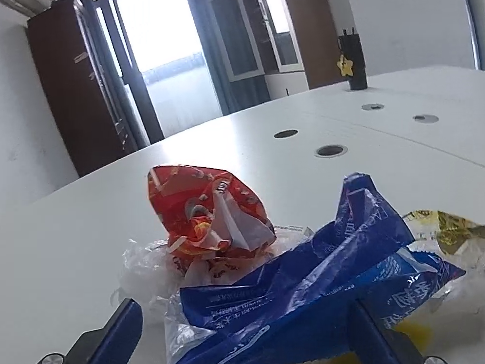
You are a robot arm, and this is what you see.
<question>To get to the red snack bag @ (211,214), what vertical direction in the photo does the blue plastic bag @ (284,316) need to move in?</question>
<answer>Up</answer>
<question>The blue plastic bag @ (284,316) stays where it is. Does the red snack bag @ (211,214) need to be moved left or right to reach it?</question>
<answer>Right</answer>
<question>Looking at the blue plastic bag @ (284,316), would the red snack bag @ (211,214) have to come closer to the camera or go farther from it to end up there?</question>
<answer>Closer</answer>
